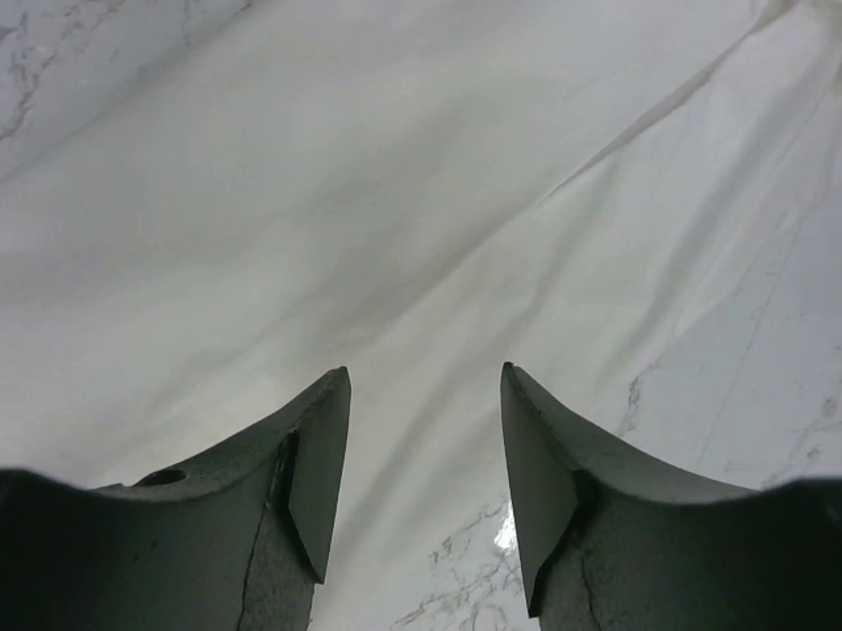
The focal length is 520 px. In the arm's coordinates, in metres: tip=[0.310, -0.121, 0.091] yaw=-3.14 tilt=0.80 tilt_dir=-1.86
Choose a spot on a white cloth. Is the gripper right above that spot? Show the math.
White cloth: pixel (416, 193)
Where the gripper would land: (371, 338)
Error right in the picture ≈ 0.021 m
Error up in the picture ≈ 0.063 m
Picture right, in the arm's axes = (cos(yaw), sin(yaw)) = (cos(-3.14), sin(-3.14)) = (-1.000, -0.002)
Picture up, in the arm's axes = (-sin(yaw), cos(yaw)) = (0.002, -1.000)
Move = error right * picture right + error up * picture up = 0.021 * (-1.000, -0.002) + 0.063 * (0.002, -1.000) = (-0.021, -0.063) m
New position = tip + move = (0.310, -0.121) + (-0.021, -0.063) = (0.289, -0.184) m
Distance to move = sqrt((-0.021)^2 + (-0.063)^2) = 0.066 m
Lined up (within 0.02 m)? 0.066 >= 0.02, so no
